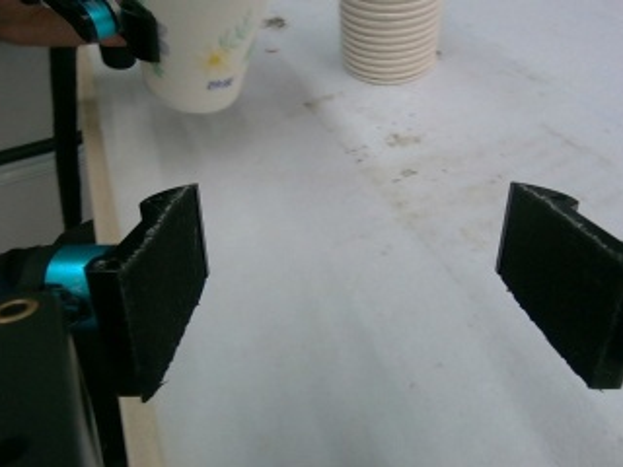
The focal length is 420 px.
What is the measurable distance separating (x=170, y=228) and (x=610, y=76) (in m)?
0.332

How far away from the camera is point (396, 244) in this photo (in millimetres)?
212

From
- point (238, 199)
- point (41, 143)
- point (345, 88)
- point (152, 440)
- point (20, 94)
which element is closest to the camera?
point (152, 440)

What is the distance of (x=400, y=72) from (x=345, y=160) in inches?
3.71

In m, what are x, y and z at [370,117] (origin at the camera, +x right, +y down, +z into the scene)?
(0.040, -0.078, 0.283)

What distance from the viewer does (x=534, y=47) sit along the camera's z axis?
1.066ft

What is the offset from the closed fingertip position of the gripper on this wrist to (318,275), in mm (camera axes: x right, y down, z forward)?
(-8, 14, 92)

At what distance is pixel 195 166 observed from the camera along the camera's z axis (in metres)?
0.267

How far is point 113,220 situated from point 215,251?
0.228ft

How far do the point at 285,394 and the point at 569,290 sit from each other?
0.392ft

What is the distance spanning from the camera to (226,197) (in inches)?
9.67

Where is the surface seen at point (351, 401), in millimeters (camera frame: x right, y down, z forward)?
(16, 65, 164)

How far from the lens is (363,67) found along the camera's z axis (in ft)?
1.002

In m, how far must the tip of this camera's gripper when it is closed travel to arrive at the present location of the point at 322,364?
0.079

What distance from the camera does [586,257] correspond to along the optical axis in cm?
7.5

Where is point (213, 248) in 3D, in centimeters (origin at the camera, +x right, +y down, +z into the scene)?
(-5.1, 0.8, 22.2)

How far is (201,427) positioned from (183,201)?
106mm

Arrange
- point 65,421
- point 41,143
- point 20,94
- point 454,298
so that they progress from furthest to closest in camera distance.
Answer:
point 20,94
point 41,143
point 454,298
point 65,421

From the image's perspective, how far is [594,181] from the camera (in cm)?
22.7

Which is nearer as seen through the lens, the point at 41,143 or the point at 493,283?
the point at 493,283

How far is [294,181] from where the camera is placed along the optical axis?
249 millimetres

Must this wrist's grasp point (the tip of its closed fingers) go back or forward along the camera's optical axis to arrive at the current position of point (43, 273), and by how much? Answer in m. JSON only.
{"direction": "back", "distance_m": 0.031}

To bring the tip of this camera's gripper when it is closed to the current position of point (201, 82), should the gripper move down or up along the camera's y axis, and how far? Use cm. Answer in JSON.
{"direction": "up", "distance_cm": 7.9}

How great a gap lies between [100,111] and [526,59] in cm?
32.6

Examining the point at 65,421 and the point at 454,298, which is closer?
the point at 65,421

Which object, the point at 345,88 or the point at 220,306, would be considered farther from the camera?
the point at 345,88

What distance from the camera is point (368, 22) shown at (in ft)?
0.919
